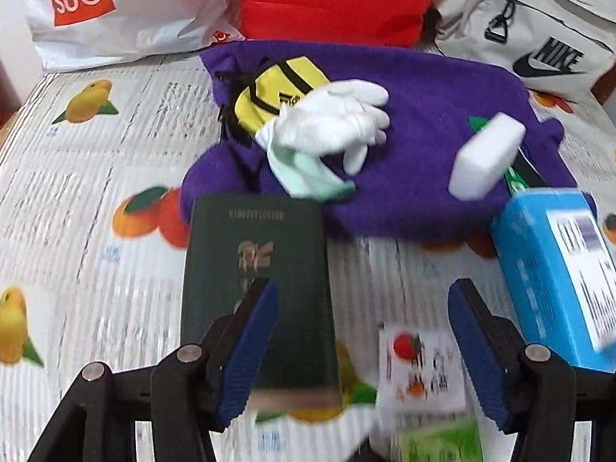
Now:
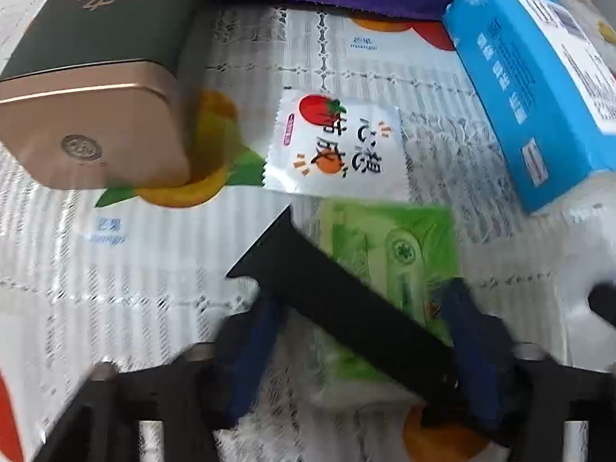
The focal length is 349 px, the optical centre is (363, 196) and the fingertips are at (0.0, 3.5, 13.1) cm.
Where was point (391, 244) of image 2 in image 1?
[443, 455]
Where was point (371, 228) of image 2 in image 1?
[431, 448]
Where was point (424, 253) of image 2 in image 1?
[461, 455]
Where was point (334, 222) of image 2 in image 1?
[410, 450]
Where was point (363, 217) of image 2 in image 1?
[427, 442]
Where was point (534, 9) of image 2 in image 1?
[564, 238]
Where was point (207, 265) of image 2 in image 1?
[344, 458]
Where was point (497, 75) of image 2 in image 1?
[529, 297]
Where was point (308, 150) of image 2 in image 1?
[403, 381]
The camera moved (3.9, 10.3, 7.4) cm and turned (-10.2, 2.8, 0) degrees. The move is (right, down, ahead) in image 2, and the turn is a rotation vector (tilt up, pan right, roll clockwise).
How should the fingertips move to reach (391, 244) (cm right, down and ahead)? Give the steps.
Same point in image 1: (443, 455)
Lens distortion: too large to triangulate
Estimated depth ≈ 11.9 cm
Right of the camera = (x − centre x) × depth / focal length = (391 − 363) × 11.9 / 349 = 1.0 cm
Down from the camera = (y − centre y) × depth / focal length = (244 − 196) × 11.9 / 349 = 1.6 cm
From the fingertips = (right, down, depth) − fingertips = (1.0, 1.6, 11.9) − (0.0, 3.5, 13.1) = (1.0, -1.9, -1.2) cm
If I closed now, would that point be between the fingertips? no
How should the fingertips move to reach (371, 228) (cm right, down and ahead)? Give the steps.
Same point in image 1: (431, 448)
Lens distortion: too large to triangulate
Estimated depth ≈ 12.0 cm
Right of the camera = (x − centre x) × depth / focal length = (371 − 363) × 12.0 / 349 = 0.3 cm
Down from the camera = (y − centre y) × depth / focal length = (228 − 196) × 12.0 / 349 = 1.1 cm
From the fingertips = (right, down, depth) − fingertips = (0.3, 1.1, 12.0) − (0.0, 3.5, 13.1) = (0.3, -2.4, -1.1) cm
If I closed now, would that point be between the fingertips? no
